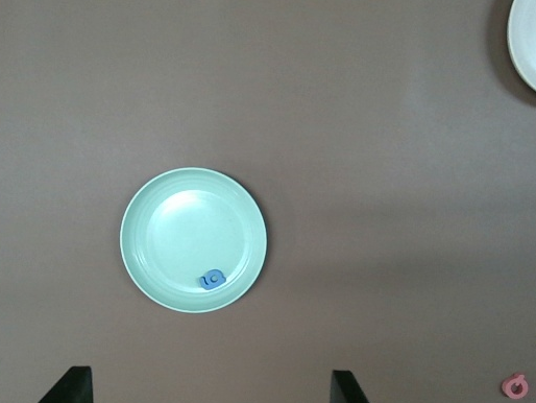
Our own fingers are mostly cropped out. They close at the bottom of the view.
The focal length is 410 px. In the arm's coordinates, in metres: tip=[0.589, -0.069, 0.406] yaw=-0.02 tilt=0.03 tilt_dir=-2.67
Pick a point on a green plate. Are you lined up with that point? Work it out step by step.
Green plate: at (194, 235)
Going straight down, the gripper lands at: (237, 252)
Gap right in the picture ~ -0.060 m
Gap up in the picture ~ 0.025 m
Picture right, in the arm's axes = (cos(yaw), sin(yaw)) = (cos(-0.02), sin(-0.02)) = (1.000, -0.020)
Picture up, in the arm's axes = (-sin(yaw), cos(yaw)) = (0.020, 1.000)
Move = gap right * picture right + gap up * picture up = -0.060 * (1.000, -0.020) + 0.025 * (0.020, 1.000) = (-0.059, 0.026) m
Goal = tip + move = (0.589, -0.069) + (-0.059, 0.026) = (0.530, -0.043) m
Length of the move = sqrt((-0.059)**2 + 0.026**2) = 0.064 m
Lined up (within 0.02 m)? 0.064 >= 0.02, so no
